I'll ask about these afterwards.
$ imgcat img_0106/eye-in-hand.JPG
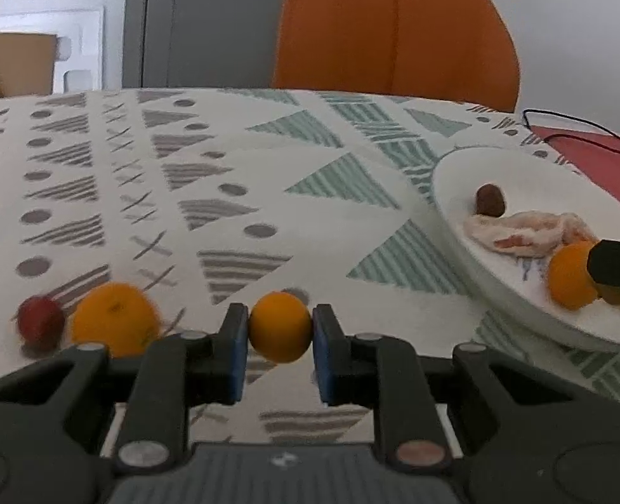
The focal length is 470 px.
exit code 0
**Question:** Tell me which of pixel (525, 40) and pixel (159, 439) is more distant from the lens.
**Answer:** pixel (525, 40)

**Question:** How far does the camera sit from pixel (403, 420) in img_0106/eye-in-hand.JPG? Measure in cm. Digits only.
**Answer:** 7.3

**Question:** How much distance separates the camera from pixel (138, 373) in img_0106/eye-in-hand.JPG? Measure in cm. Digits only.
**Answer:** 8.4

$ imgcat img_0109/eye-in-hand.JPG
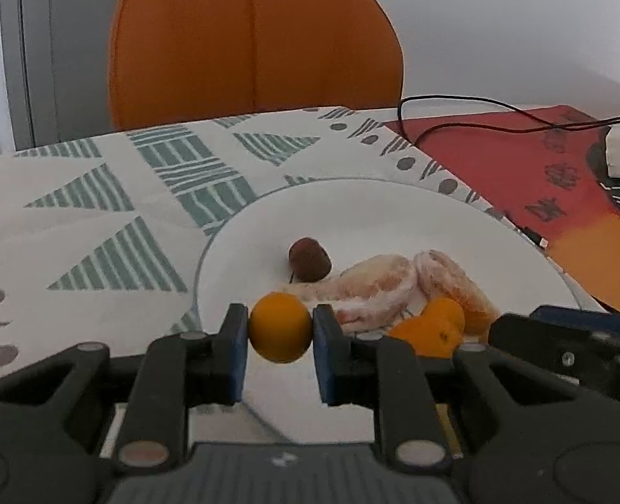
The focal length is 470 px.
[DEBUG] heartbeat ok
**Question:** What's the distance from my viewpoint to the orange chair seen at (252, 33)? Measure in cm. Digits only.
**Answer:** 65.7

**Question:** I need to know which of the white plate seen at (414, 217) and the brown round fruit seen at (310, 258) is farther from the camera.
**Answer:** white plate

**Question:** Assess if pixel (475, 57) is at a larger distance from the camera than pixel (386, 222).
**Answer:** yes

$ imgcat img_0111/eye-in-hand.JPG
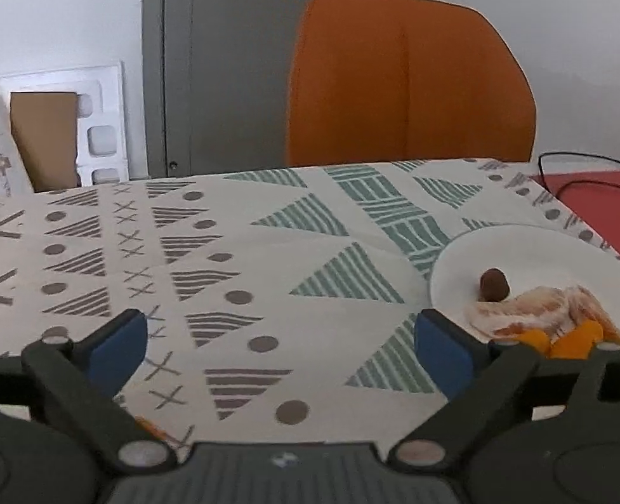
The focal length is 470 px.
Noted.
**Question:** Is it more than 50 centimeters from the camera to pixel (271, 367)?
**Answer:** no

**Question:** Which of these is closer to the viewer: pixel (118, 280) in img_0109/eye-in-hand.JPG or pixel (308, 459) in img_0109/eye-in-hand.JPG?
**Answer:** pixel (308, 459) in img_0109/eye-in-hand.JPG

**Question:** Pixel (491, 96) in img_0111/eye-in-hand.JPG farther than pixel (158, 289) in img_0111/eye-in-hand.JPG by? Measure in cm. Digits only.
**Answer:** 44.5

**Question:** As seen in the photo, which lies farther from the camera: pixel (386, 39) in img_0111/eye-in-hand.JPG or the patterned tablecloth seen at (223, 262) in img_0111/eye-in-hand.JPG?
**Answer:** pixel (386, 39) in img_0111/eye-in-hand.JPG

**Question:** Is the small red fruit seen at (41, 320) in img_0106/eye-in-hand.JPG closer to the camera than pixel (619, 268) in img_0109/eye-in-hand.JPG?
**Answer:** yes

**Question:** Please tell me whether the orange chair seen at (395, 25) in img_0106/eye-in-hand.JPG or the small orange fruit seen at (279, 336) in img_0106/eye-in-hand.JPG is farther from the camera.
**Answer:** orange chair

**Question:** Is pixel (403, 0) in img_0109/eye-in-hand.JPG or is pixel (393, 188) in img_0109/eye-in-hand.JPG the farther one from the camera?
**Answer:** pixel (403, 0) in img_0109/eye-in-hand.JPG

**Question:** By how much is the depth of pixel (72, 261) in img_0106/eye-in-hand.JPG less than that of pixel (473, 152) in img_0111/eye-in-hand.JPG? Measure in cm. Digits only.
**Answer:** 57.8

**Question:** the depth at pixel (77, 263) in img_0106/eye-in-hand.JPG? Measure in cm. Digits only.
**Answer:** 21.9

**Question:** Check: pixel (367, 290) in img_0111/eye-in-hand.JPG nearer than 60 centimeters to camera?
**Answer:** yes

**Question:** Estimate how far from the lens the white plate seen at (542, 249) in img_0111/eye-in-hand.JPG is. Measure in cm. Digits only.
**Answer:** 35.5

